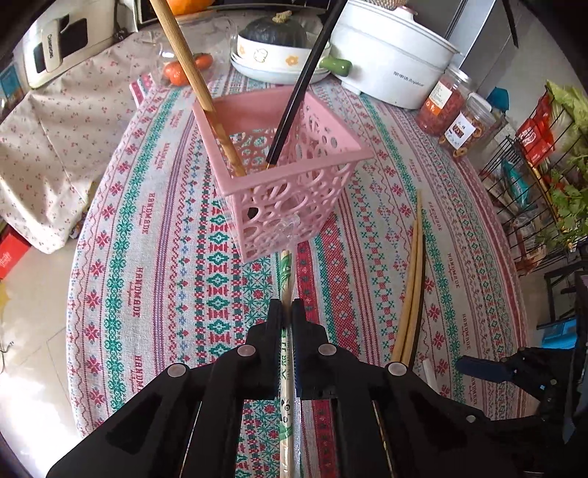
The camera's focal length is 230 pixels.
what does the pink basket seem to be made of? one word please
plastic

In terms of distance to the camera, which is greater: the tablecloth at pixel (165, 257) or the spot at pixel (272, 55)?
spot at pixel (272, 55)

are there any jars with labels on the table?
yes, near the back right

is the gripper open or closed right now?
it looks closed

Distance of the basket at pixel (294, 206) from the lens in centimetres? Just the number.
12.7

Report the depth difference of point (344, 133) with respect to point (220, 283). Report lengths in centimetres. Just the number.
-5.7

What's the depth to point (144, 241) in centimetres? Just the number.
16.8

